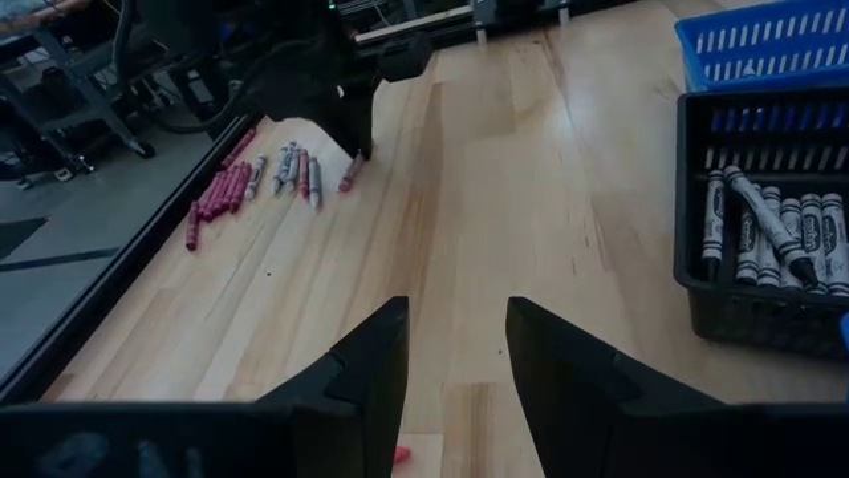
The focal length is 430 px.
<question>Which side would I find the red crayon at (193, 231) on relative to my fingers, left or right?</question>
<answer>For the red crayon at (193, 231), it's left.</answer>
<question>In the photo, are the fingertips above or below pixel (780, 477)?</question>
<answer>In the photo, the fingertips are above pixel (780, 477).</answer>
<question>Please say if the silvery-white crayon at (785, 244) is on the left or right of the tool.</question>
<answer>For the silvery-white crayon at (785, 244), it's right.</answer>
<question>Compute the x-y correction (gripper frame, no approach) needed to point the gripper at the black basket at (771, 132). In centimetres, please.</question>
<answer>It's 19.1 centimetres to the right and 3.1 centimetres up in the gripper's frame.</answer>
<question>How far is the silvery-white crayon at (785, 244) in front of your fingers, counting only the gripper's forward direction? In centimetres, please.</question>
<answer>9.7 centimetres.</answer>
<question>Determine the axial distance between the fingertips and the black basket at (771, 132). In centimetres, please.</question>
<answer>Approx. 16.0 centimetres.</answer>
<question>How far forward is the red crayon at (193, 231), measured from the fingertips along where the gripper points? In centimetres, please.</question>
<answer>Roughly 28.4 centimetres ahead of the tips.</answer>
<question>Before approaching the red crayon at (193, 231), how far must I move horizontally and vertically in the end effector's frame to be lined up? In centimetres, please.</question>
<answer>The in-plane displacement from the gripper axis to the red crayon at (193, 231) amounts to 23.1 centimetres to the left and 7.2 centimetres down.</answer>
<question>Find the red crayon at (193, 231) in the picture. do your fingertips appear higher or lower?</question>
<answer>The fingertips are lower in the picture.</answer>
